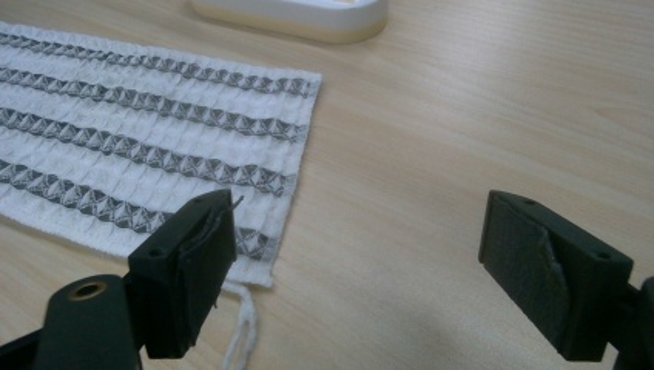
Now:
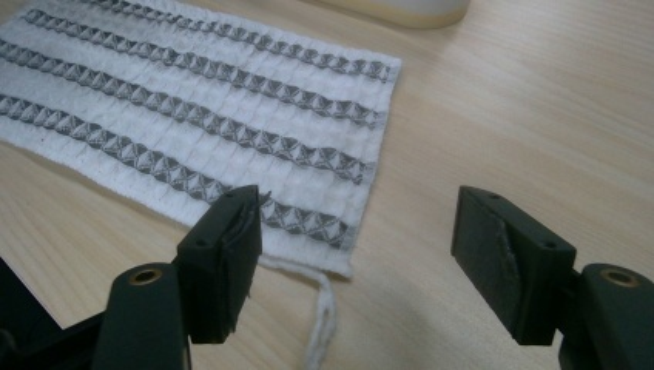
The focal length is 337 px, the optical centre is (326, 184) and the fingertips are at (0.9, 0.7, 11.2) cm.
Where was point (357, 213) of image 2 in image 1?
[278, 225]
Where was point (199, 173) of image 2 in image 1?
[126, 202]
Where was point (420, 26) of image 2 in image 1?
[342, 42]
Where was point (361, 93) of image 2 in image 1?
[283, 109]
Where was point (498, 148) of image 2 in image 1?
[427, 152]
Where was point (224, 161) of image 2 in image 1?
[150, 187]
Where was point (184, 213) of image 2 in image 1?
[110, 243]
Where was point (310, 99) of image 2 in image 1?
[235, 120]
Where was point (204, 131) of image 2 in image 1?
[130, 161]
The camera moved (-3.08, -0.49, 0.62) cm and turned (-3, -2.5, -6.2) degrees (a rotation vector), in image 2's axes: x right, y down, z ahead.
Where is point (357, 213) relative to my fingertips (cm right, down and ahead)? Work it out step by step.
In image 1: (278, 225)
Lens distortion: small
Without the rotation = (278, 225) rotated by (3, 2.5, 6.2) degrees = (290, 202)
Parallax in x = 290 − 357 = -67 px
Pixels from centre = 290 − 326 = -36 px
Depth = (focal length × move right − pixels from centre × move ahead) / parallax = (337 × (-3.08) − (-36) × 0.62) / (-67) = (-1037.96 − (-22.32)) / (-67) = -1015.64 / (-67) = 15.2 cm
Right of the camera = (x − centre x) × depth / focal length = (357 − 326) × 15.2 / 337 = 1.4 cm
Down from the camera = (y − centre y) × depth / focal length = (213 − 184) × 15.2 / 337 = 1.3 cm
From the fingertips = (right, down, depth) − fingertips = (1.4, 1.3, 15.2) − (0.9, 0.7, 11.2) = (0.5, 0.6, 4.0) cm
Is that point where the fingertips would close? no
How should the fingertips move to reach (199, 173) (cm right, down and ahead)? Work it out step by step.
In image 1: (126, 202)
Lens distortion: small
Without the rotation = (126, 202) rotated by (3, 2.5, 6.2) degrees = (146, 164)
Parallax in x = 146 − 199 = -53 px
Pixels from centre = 146 − 326 = -180 px
Depth = (focal length × move right − pixels from centre × move ahead) / parallax = (337 × (-3.08) − (-180) × 0.62) / (-53) = (-1037.96 − (-111.6)) / (-53) = -926.36 / (-53) = 17.5 cm
Right of the camera = (x − centre x) × depth / focal length = (199 − 326) × 17.5 / 337 = -6.6 cm
Down from the camera = (y − centre y) × depth / focal length = (173 − 184) × 17.5 / 337 = -0.6 cm
From the fingertips = (right, down, depth) − fingertips = (-6.6, -0.6, 17.5) − (0.9, 0.7, 11.2) = (-7.5, -1.3, 6.3) cm
Is that point where the fingertips would close? no
